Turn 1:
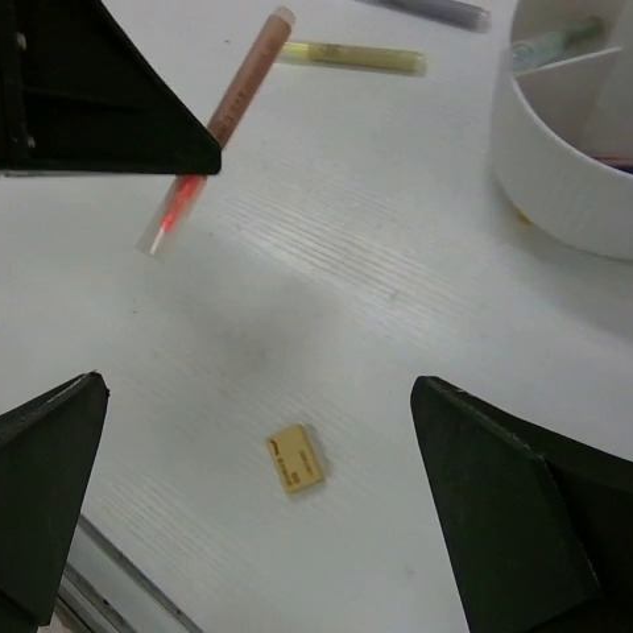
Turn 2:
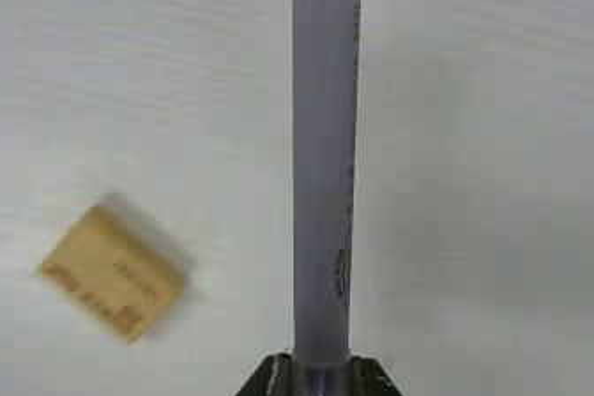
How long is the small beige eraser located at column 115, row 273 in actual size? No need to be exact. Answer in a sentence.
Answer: End to end, the small beige eraser located at column 115, row 273 spans about 3 centimetres.
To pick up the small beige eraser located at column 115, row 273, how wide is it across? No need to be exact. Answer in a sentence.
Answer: The small beige eraser located at column 115, row 273 is approximately 2 centimetres in width.
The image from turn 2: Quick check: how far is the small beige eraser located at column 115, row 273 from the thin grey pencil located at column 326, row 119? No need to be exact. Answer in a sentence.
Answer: The vector from the small beige eraser located at column 115, row 273 to the thin grey pencil located at column 326, row 119 has a length of 8 centimetres.
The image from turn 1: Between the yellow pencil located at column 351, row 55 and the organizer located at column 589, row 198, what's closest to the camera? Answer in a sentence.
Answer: Comparing how far the yellow pencil located at column 351, row 55 and the organizer located at column 589, row 198 are from the camera, the nearer is the organizer.
